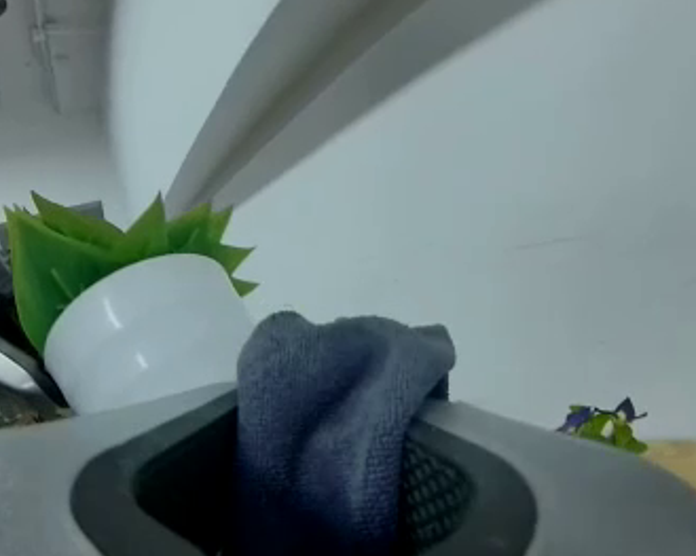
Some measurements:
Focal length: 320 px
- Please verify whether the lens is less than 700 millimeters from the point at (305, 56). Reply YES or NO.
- YES
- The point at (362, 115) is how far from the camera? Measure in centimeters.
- That's 49.9 centimeters.
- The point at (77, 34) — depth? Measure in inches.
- Depth: 50.6 inches.
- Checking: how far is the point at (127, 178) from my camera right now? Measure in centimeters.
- I'd estimate 163.7 centimeters.
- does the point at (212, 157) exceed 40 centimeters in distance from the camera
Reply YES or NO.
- YES
